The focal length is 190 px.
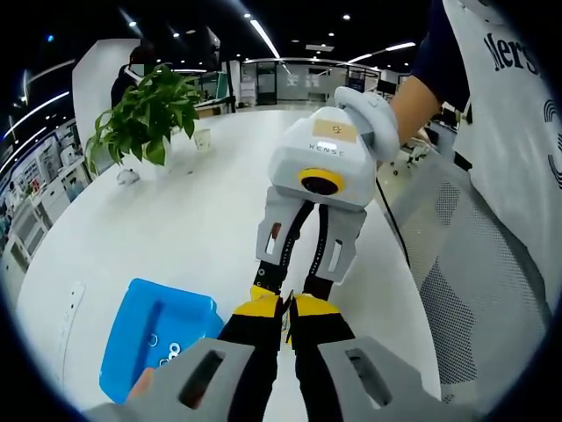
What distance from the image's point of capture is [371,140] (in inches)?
4.07

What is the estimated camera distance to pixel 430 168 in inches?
9.60

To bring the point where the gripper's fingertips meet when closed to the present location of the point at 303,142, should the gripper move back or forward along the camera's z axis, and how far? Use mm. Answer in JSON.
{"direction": "back", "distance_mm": 21}

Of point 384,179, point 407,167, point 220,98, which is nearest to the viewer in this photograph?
point 220,98

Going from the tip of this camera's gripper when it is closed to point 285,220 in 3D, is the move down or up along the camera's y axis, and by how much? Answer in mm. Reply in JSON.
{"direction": "up", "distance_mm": 51}

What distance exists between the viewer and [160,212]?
348mm

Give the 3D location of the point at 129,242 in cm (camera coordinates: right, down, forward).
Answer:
(-31.3, 6.3, 27.3)

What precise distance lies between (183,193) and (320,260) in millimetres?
386

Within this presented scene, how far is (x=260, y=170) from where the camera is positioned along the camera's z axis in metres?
0.482

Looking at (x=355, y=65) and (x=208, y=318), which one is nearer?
(x=208, y=318)

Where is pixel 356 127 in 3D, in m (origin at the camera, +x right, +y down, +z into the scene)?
(0.045, -0.051, 0.099)

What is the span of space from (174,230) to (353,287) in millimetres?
317

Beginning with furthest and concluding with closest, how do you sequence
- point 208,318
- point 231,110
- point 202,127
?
point 231,110, point 202,127, point 208,318

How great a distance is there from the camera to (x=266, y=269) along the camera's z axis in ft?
0.482

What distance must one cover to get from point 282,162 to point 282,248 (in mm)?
75

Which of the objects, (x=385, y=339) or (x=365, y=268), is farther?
(x=365, y=268)

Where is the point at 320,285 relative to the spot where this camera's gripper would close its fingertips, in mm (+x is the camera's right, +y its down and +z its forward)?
(25, 1, 23)

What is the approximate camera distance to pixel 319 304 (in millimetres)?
94

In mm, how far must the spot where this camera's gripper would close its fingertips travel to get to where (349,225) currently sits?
74

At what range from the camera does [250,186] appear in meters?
0.418

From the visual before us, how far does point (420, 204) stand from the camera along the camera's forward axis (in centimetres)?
26.5

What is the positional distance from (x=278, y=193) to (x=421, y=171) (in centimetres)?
28.0

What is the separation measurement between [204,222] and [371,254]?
296mm

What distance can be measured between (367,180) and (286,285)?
0.580ft

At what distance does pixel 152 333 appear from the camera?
14.9 cm

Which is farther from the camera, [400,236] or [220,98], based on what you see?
[220,98]

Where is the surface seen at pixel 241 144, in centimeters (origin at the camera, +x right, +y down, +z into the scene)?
(-16.8, -25.9, 67.4)
